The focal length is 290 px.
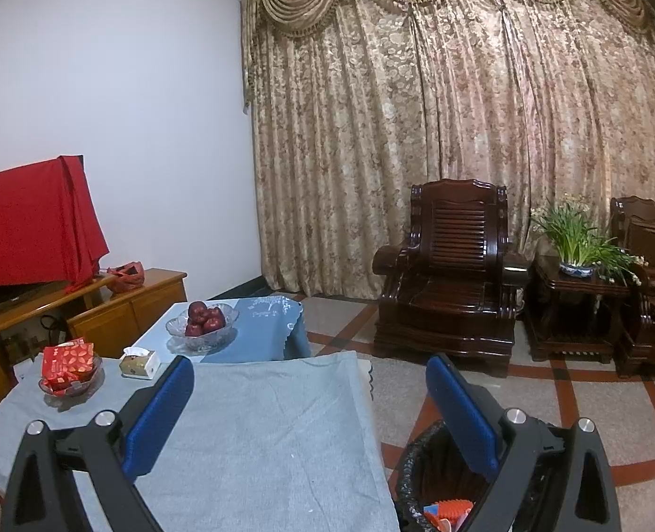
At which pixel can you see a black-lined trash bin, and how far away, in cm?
(428, 471), 44.6 cm

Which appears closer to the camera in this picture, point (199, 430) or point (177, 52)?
point (199, 430)

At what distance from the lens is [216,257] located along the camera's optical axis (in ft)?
8.081

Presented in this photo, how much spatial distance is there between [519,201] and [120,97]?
299.8cm

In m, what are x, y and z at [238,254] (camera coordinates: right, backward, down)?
(-0.857, -2.713, -0.117)

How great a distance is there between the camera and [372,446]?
0.470m

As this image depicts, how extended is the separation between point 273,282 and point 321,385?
7.742 ft

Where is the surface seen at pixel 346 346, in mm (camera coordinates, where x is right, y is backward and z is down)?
(124, -1826, 521)

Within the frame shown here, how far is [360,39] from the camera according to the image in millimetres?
1959

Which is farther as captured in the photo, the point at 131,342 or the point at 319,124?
the point at 319,124

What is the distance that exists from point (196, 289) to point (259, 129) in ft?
5.543

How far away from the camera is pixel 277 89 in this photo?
8.029ft

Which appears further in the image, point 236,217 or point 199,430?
point 236,217

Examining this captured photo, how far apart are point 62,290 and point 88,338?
0.288m

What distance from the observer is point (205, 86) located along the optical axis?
2.120 metres

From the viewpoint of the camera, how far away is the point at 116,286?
134.8 centimetres

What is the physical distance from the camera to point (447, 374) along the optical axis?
10.2 centimetres

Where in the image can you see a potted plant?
(576, 244)

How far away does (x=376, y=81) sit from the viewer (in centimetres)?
199.6
